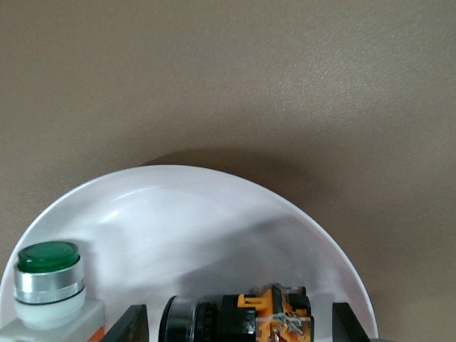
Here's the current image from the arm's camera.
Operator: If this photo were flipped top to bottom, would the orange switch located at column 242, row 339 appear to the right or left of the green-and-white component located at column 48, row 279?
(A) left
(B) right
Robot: B
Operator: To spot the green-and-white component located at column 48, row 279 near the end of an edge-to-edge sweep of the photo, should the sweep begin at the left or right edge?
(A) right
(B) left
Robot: A
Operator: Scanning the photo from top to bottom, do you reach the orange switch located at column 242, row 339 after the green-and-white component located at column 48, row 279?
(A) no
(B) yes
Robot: B
